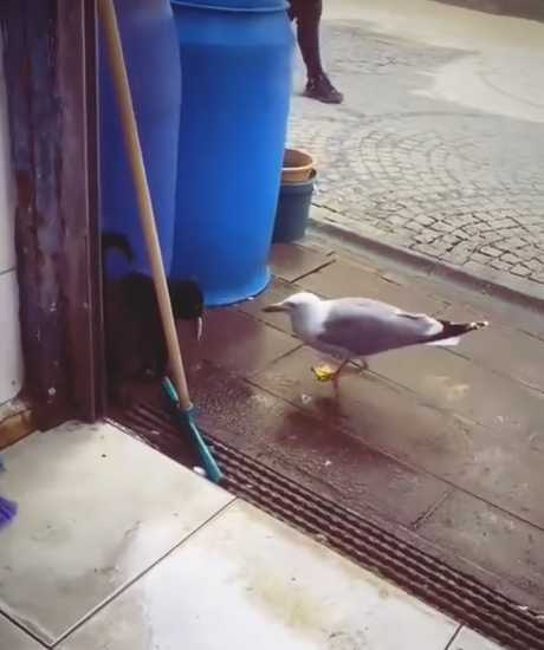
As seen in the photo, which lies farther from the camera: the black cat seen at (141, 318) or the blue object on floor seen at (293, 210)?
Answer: The blue object on floor.
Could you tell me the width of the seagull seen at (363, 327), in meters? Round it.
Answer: 0.19 m.
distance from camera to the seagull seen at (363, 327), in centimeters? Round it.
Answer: 354 cm.
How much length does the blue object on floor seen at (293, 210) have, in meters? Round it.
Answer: 0.26 m.
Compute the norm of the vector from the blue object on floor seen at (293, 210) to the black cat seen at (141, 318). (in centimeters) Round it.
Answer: 118 cm.
